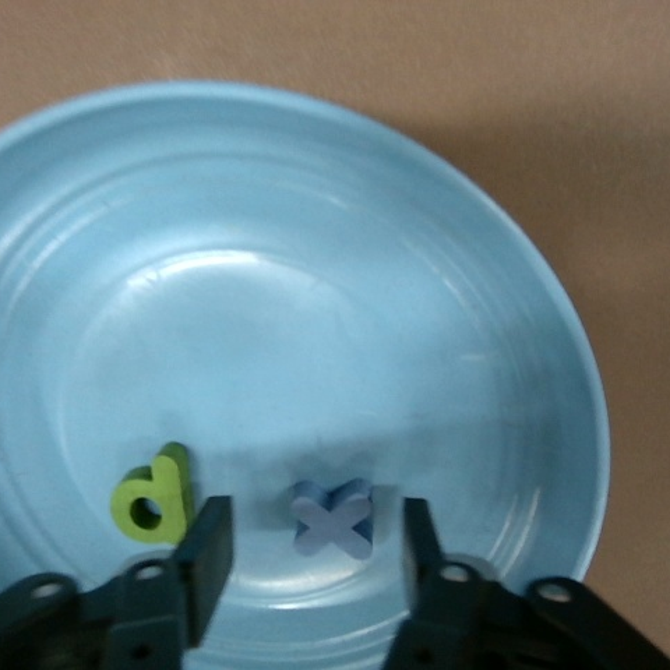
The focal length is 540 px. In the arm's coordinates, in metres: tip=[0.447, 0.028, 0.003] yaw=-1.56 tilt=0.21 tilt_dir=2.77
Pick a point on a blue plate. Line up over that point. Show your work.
Blue plate: at (237, 272)
Going straight down, the gripper lands at: (315, 542)
Offset right in the picture ~ -0.019 m
Offset up in the picture ~ 0.082 m
Picture right, in the arm's axes = (cos(yaw), sin(yaw)) = (cos(-1.56), sin(-1.56)) = (0.011, -1.000)
Picture up, in the arm's axes = (-sin(yaw), cos(yaw)) = (1.000, 0.011)
Move = offset right * picture right + offset up * picture up = -0.019 * (0.011, -1.000) + 0.082 * (1.000, 0.011) = (0.082, 0.020) m
New position = tip + move = (0.447, 0.028) + (0.082, 0.020) = (0.529, 0.048) m
Distance to move = sqrt(0.082**2 + 0.020**2) = 0.084 m
Lined up before the move (within 0.02 m)? 0.084 >= 0.02, so no
